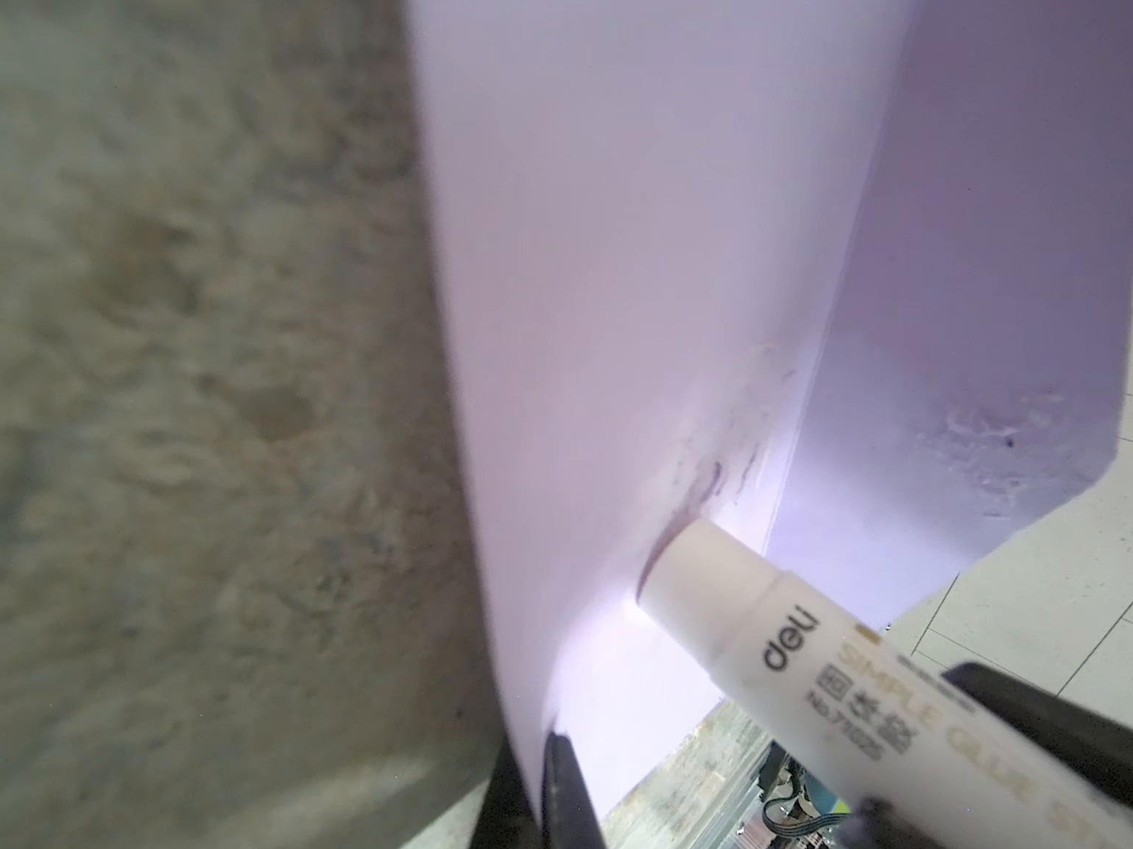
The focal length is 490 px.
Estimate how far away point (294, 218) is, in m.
0.038
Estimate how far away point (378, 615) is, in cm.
5.9
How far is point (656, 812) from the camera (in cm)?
19.7
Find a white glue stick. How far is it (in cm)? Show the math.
Position in the image: (880, 728)
Edges: (871, 797), (950, 685)
Span in pixels = √((950 - 871)² + (797 - 685)²) = 137 px
Physical span ≈ 2.0 cm
Depth = focal length × physical span / span in pixels = 490 × 2.0 / 137 = 7.2 cm
